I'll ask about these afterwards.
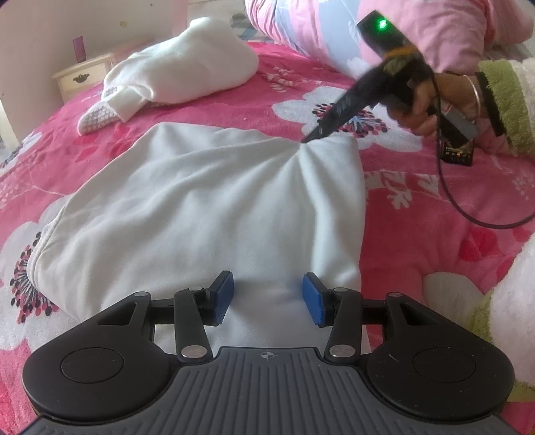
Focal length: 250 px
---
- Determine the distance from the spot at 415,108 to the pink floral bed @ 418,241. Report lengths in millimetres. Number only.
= 143
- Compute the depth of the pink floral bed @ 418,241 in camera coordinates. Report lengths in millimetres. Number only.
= 234
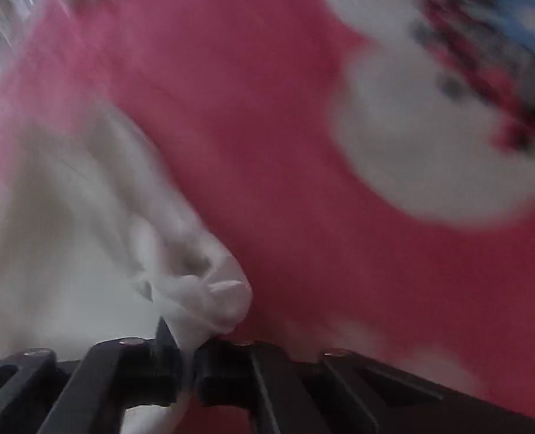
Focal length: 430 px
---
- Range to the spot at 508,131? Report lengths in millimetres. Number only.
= 155
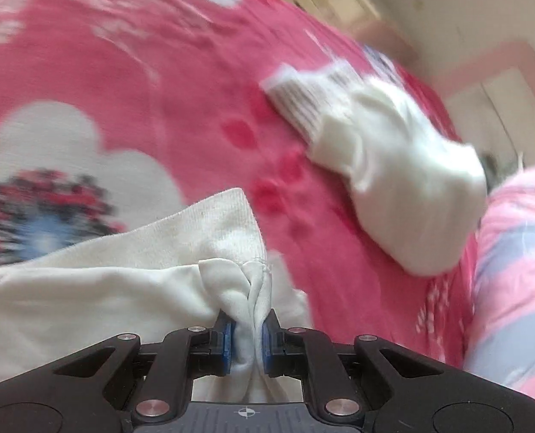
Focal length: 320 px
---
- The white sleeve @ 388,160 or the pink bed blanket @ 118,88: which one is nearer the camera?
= pink bed blanket
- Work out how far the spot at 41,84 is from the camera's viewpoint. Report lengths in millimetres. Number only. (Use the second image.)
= 464
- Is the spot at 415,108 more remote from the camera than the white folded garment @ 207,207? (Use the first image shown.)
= Yep.
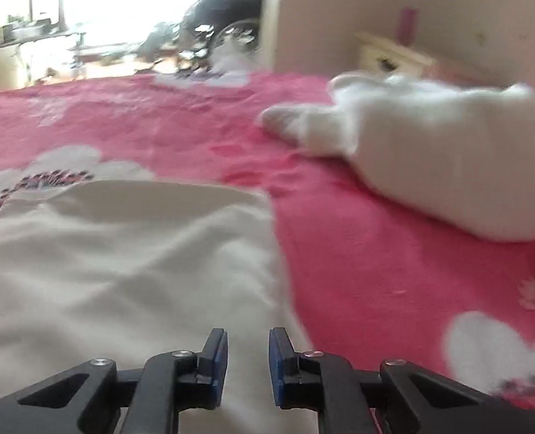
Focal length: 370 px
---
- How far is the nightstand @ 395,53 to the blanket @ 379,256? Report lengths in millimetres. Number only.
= 1279
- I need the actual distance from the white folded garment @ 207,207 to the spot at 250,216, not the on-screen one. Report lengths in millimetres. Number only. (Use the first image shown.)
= 34
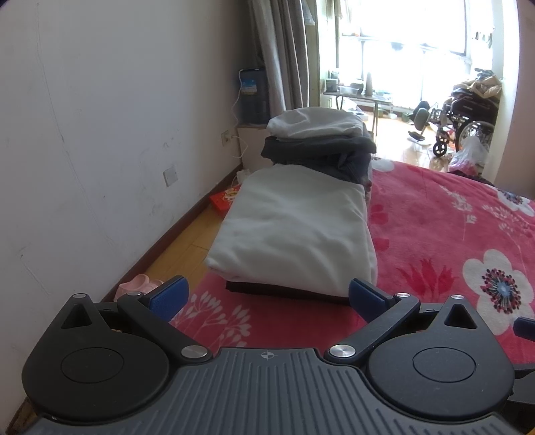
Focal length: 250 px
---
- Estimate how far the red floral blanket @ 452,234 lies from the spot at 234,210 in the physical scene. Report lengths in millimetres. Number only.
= 511
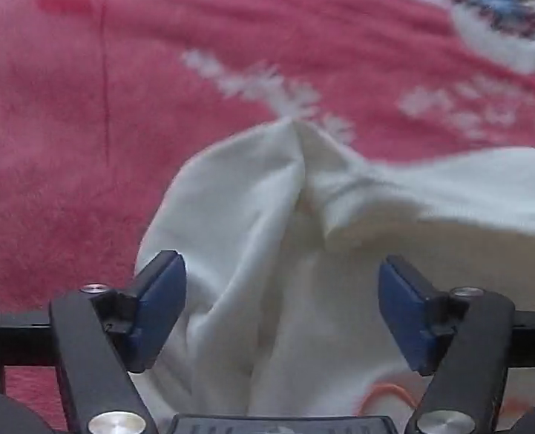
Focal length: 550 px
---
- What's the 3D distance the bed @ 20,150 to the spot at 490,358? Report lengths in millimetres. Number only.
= 313
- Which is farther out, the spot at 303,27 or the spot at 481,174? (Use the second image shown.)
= spot at 303,27
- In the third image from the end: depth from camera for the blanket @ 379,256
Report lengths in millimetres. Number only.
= 326
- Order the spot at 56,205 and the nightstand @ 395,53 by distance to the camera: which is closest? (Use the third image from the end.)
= spot at 56,205
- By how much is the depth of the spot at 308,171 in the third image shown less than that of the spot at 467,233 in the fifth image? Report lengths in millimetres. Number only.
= 97
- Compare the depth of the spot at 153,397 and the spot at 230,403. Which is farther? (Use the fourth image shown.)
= spot at 230,403
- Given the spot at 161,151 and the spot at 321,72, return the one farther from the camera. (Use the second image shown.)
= spot at 161,151
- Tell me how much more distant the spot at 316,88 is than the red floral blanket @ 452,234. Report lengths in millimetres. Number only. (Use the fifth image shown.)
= 1356
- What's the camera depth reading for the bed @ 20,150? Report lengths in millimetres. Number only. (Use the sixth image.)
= 323
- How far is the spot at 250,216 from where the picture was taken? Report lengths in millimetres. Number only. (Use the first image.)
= 180
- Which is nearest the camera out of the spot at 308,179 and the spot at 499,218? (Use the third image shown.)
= spot at 308,179
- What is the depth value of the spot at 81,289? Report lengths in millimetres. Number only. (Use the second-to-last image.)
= 798
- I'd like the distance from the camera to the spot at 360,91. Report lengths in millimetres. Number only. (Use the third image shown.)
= 428
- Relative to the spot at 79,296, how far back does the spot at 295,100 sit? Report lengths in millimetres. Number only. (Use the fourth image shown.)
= 457
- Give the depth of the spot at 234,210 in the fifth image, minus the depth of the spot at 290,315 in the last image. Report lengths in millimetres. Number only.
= 180
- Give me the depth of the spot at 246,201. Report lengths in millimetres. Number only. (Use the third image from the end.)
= 301
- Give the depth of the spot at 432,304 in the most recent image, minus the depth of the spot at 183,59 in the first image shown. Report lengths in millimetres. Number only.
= -293
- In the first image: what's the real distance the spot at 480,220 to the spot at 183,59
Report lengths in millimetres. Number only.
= 565
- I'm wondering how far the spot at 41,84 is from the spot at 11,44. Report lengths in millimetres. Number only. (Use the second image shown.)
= 291
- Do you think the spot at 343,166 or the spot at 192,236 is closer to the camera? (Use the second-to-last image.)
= spot at 343,166
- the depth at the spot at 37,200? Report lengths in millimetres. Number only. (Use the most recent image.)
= 305
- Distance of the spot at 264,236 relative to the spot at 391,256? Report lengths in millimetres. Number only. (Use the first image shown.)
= 129
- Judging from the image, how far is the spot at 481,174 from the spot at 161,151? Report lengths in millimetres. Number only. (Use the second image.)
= 195
